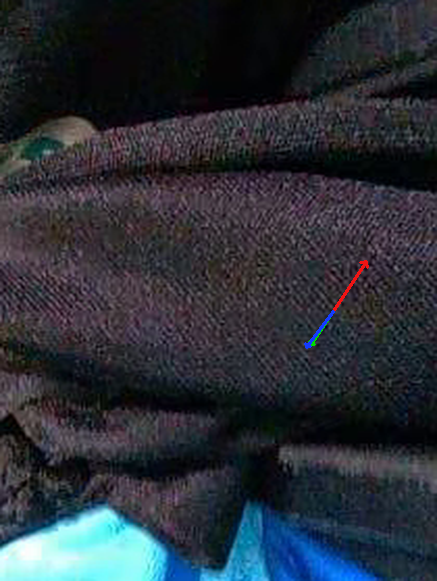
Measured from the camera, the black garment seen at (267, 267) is 2.9 inches away.
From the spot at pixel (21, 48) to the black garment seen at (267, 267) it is 1.3 inches.
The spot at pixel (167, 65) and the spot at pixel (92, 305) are 1.2 inches apart.
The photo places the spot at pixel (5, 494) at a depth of 3.3 inches.
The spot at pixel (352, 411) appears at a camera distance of 3.0 inches.
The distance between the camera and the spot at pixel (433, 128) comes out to 2.9 inches.
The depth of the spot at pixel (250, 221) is 2.9 inches.
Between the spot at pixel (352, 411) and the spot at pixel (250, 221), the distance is 0.8 inches.
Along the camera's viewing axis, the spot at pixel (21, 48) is 3.2 inches out.
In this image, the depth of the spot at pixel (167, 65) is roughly 3.6 inches.
